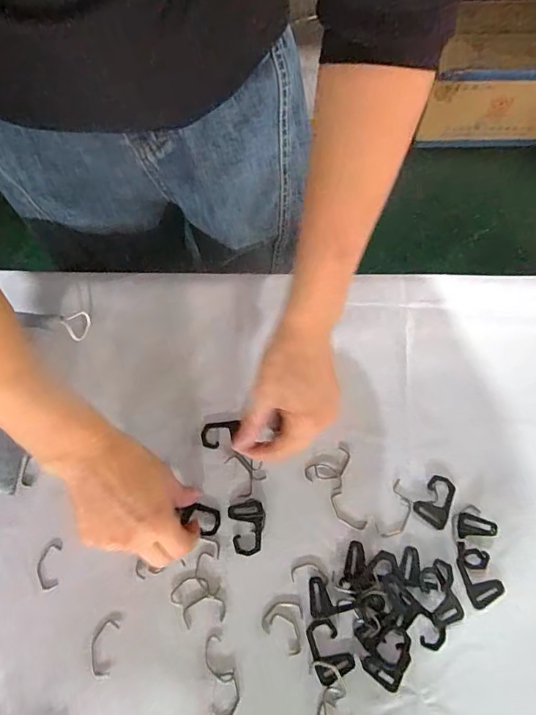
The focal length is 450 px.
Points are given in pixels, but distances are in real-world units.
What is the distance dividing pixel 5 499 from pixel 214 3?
0.423 metres

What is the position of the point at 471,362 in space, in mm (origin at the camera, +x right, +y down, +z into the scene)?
(199, 5, 440)

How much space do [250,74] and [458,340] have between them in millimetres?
305

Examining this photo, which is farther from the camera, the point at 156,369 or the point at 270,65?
the point at 156,369

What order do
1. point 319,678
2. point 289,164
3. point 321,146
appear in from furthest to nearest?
point 289,164 → point 319,678 → point 321,146

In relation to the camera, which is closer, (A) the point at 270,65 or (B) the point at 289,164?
(A) the point at 270,65

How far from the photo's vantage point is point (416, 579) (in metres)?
0.367

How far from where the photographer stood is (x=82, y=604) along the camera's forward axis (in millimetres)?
365

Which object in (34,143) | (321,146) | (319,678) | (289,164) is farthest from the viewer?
(289,164)

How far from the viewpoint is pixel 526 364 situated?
437 mm

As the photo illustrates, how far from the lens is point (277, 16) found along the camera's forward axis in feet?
1.195

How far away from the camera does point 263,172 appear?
1.444 ft

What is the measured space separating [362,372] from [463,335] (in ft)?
0.367

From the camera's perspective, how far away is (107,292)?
46.2 cm

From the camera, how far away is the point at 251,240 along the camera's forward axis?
0.495 meters

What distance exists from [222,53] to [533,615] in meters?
0.501

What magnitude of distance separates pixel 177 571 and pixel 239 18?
0.432 m

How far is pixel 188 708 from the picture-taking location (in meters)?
0.339

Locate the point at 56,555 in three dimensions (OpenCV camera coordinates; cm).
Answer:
(-17.7, 16.6, 37.7)

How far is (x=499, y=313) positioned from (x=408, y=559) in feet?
0.851

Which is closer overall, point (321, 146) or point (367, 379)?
point (321, 146)

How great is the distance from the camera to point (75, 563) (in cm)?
37.4

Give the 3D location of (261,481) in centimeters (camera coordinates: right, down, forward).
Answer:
(-0.6, 11.0, 39.9)
